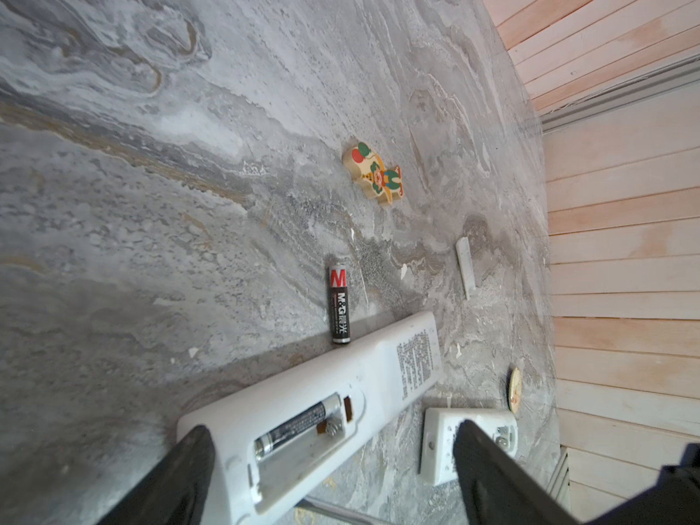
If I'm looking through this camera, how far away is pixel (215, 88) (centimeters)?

~12.8 cm

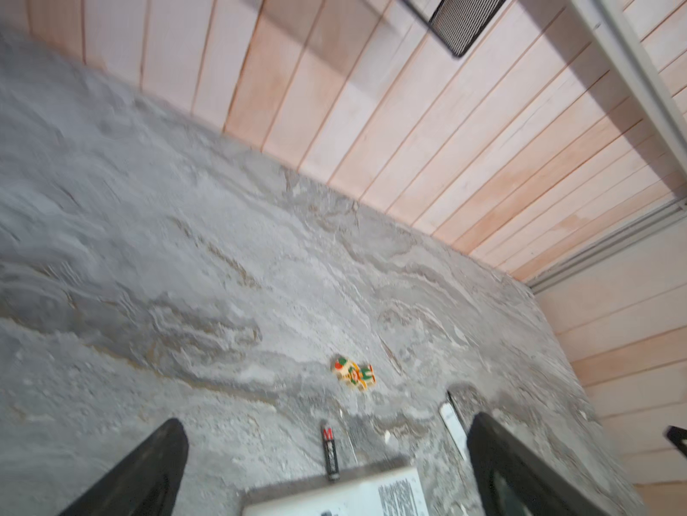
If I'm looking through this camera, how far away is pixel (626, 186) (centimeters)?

~66.5 cm

